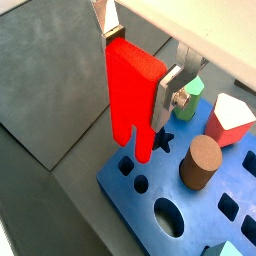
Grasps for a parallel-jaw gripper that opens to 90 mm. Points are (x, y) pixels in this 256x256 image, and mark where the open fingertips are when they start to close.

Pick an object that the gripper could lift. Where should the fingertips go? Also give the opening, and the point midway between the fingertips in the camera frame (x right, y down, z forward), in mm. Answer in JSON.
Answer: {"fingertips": [[179, 149], [218, 185]], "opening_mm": 62, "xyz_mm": [106, 40, 226]}

